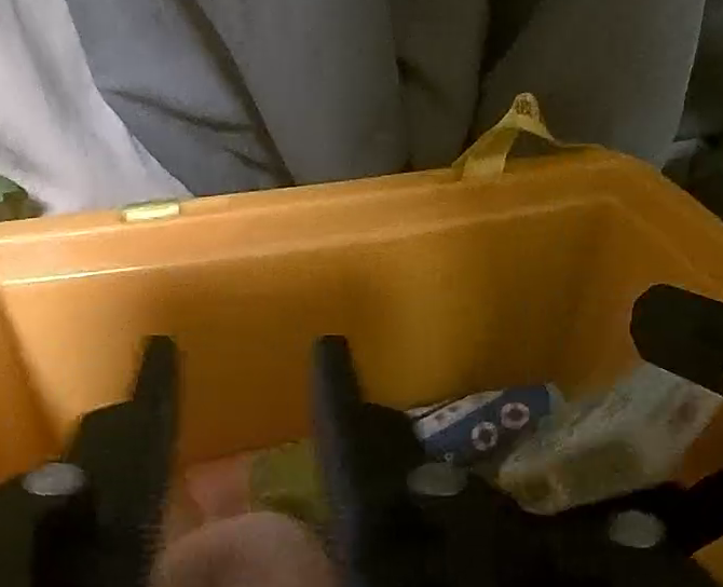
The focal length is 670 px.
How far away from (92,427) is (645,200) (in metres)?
0.242

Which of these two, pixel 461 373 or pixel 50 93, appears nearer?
pixel 50 93

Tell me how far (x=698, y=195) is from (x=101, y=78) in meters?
0.394

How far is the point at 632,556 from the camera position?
75 mm

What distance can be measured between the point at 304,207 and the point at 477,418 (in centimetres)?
11.9

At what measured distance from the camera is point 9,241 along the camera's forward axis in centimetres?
20.4

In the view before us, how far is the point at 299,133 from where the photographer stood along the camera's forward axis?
0.288m

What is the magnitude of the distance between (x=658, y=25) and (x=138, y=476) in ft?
0.936

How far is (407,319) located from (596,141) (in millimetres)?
132

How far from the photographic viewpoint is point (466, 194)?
25.7 cm

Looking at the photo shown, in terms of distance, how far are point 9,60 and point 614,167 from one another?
262 millimetres

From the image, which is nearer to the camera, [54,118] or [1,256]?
[1,256]

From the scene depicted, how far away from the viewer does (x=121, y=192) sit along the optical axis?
306 mm

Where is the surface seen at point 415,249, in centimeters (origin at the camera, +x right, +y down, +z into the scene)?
(2.1, -1.7, 25.7)

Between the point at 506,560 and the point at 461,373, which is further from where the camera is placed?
the point at 461,373

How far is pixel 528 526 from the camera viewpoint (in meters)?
0.081

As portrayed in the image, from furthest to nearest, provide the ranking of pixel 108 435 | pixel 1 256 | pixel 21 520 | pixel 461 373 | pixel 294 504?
1. pixel 461 373
2. pixel 294 504
3. pixel 1 256
4. pixel 108 435
5. pixel 21 520

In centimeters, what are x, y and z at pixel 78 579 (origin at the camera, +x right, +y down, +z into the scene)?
(-3.2, 3.6, 7.0)

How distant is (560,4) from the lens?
0.264 metres

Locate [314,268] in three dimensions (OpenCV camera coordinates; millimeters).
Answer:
(-17, -9, 245)

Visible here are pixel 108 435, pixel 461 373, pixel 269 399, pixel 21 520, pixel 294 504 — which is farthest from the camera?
pixel 461 373

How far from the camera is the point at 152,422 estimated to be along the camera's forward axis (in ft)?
0.322

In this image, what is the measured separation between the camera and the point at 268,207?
233mm
